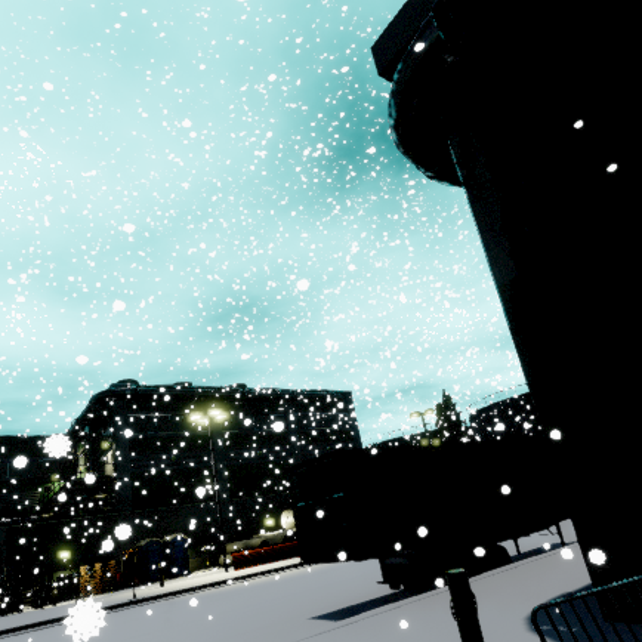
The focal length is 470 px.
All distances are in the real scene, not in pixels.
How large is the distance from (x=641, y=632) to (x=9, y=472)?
51.4 meters

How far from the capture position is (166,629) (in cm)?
1210

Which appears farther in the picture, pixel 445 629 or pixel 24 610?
pixel 24 610

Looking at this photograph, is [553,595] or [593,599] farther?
[553,595]

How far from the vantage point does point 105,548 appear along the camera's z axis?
291cm

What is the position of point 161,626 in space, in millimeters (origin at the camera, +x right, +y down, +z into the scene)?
(-4731, 9124, 12709)

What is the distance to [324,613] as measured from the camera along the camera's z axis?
10.8m

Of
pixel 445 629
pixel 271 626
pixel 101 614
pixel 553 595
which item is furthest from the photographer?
pixel 271 626

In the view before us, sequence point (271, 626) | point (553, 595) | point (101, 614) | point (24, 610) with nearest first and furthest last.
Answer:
point (101, 614), point (553, 595), point (271, 626), point (24, 610)

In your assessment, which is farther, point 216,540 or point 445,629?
point 216,540

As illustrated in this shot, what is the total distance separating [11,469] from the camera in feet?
140

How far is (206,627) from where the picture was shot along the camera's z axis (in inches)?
447

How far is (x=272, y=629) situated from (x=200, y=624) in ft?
10.9

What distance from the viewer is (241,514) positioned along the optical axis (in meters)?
37.7

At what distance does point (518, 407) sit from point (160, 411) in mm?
40007

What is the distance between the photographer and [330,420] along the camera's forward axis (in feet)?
158

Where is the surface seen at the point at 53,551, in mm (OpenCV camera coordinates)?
(-17859, 15503, 28881)

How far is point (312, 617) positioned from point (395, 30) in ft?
41.5

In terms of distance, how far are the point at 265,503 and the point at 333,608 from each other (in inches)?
1185

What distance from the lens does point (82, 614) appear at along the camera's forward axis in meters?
1.96

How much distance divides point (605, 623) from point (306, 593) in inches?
427

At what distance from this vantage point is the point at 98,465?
127 feet

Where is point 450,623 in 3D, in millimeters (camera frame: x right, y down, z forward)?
(2034, 4826, 7012)
